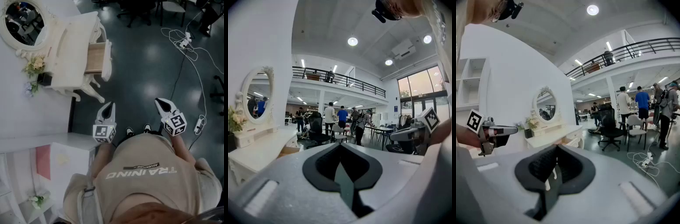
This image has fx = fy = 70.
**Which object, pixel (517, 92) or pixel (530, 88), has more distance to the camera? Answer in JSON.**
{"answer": "pixel (530, 88)"}

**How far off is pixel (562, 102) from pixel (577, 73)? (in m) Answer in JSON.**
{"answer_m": 3.31}

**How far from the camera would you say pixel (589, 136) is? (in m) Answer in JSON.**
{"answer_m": 2.65}

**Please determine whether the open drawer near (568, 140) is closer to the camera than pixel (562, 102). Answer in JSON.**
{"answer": true}

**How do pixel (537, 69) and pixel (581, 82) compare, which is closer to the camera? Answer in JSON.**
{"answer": "pixel (537, 69)"}

